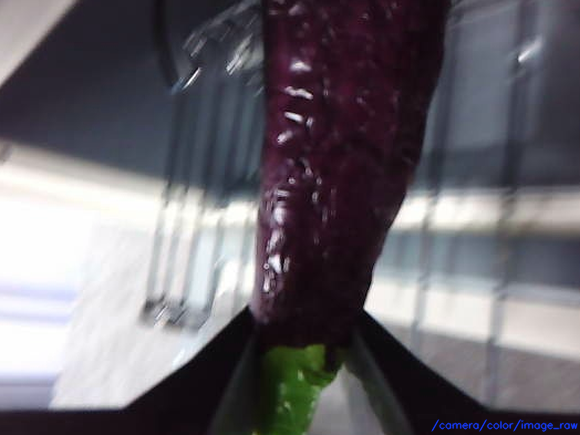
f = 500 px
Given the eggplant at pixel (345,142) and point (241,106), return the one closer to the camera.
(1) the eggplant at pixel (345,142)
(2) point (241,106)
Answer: 1
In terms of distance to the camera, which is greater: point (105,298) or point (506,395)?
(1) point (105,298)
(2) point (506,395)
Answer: 1
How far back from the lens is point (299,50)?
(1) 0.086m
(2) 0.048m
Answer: 1
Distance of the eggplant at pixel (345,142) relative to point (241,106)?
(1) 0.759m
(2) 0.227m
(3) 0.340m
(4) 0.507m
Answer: 2
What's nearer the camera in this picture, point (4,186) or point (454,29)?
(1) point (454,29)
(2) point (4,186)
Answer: 1
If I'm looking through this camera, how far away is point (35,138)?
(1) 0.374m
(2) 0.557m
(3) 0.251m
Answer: 3
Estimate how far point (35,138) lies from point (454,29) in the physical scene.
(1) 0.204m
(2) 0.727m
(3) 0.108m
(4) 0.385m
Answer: 1
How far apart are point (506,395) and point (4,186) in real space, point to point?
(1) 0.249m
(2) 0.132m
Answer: 1
